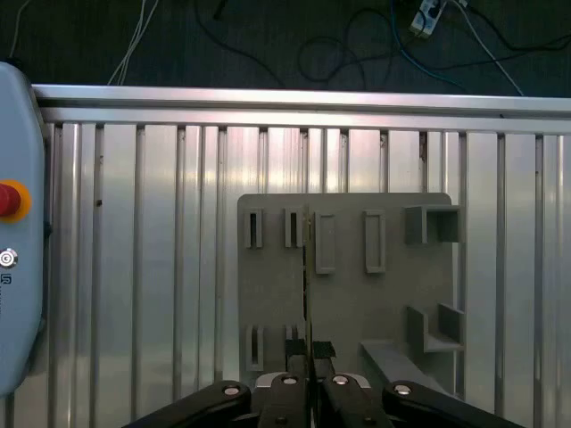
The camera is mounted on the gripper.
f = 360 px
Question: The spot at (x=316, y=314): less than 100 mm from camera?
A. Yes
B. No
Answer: B. No

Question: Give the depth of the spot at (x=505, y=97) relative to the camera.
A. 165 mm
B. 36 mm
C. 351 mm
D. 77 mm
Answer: C. 351 mm

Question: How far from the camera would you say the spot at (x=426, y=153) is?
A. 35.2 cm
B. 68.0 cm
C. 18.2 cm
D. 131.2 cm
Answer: A. 35.2 cm

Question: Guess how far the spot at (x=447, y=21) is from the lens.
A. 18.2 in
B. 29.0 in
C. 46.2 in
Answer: C. 46.2 in

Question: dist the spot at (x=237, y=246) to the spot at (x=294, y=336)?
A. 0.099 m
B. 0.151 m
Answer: A. 0.099 m

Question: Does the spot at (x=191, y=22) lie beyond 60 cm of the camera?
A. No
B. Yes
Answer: B. Yes

